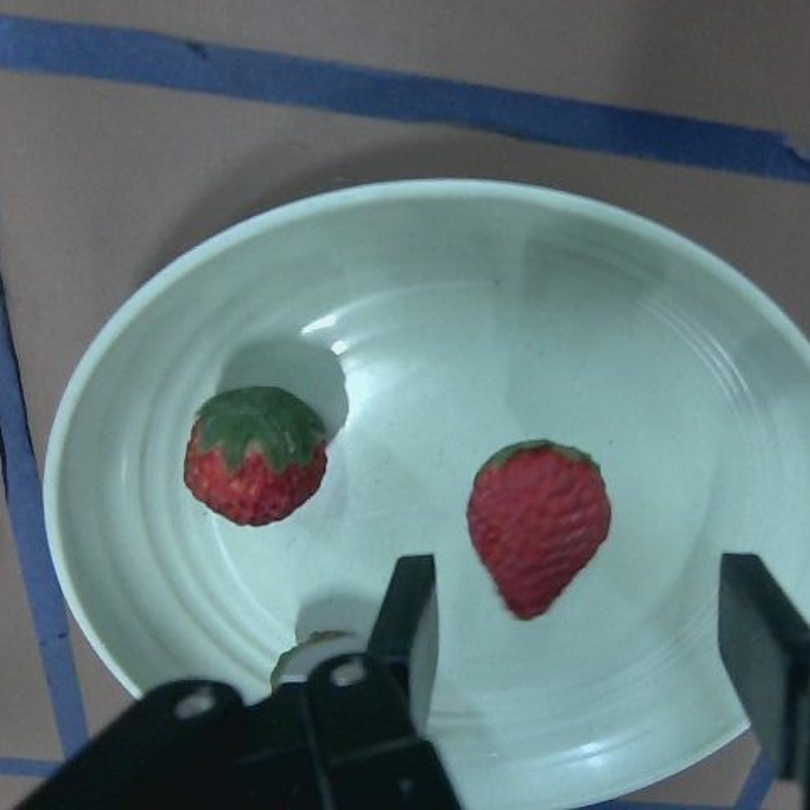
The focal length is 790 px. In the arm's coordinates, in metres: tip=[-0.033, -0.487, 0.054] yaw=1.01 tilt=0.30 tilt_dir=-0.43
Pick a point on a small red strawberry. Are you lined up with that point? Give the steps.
Small red strawberry: at (537, 502)
Spot straight below the gripper: (568, 498)
Offset right in the image ≈ -0.008 m
Offset up in the image ≈ 0.000 m
Image right, in the arm's axes = (cos(yaw), sin(yaw)) = (cos(1.01), sin(1.01)) = (0.532, 0.847)
Image up, in the arm's axes = (-sin(yaw), cos(yaw)) = (-0.847, 0.532)
Move = offset right × image right + offset up × image up = -0.008 × (0.532, 0.847) + 0.000 × (-0.847, 0.532) = (-0.004, -0.007) m
Target = tip + move = (-0.033, -0.487) + (-0.004, -0.007) = (-0.037, -0.494) m
Length of the move = √((-0.004)² + (-0.007)²) = 0.008 m
Lined up (within 0.02 m)? 0.008 < 0.02, so yes
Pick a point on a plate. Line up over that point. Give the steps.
Plate: at (454, 319)
Spot straight below the gripper: (568, 498)
Offset right in the image ≈ -0.026 m
Offset up in the image ≈ 0.041 m
Image right, in the arm's axes = (cos(yaw), sin(yaw)) = (cos(1.01), sin(1.01)) = (0.532, 0.847)
Image up, in the arm's axes = (-sin(yaw), cos(yaw)) = (-0.847, 0.532)
Move = offset right × image right + offset up × image up = -0.026 × (0.532, 0.847) + 0.041 × (-0.847, 0.532) = (-0.049, 0.000) m
Target = tip + move = (-0.033, -0.487) + (-0.049, 0.000) = (-0.082, -0.487) m
Length of the move = √((-0.049)² + 0.000²) = 0.049 m
Lined up to begin with (within 0.02 m)? 0.049 ≥ 0.02, so no
